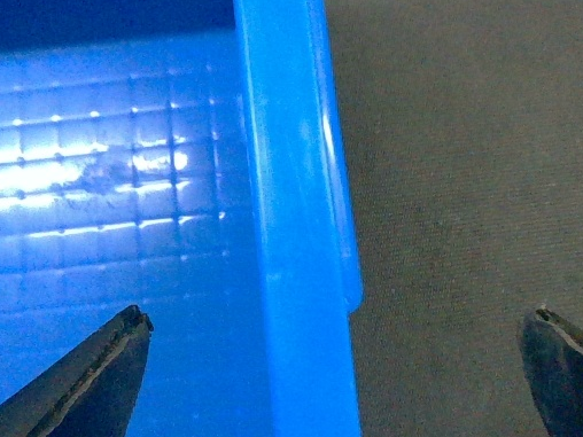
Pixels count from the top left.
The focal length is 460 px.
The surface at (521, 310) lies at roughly 23.8 cm from the camera.
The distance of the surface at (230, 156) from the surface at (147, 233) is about 6.0 cm.
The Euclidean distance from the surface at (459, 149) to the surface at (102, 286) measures 20.9 cm.
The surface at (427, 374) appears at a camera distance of 23.6 cm.
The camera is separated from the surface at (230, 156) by 24.8 cm.
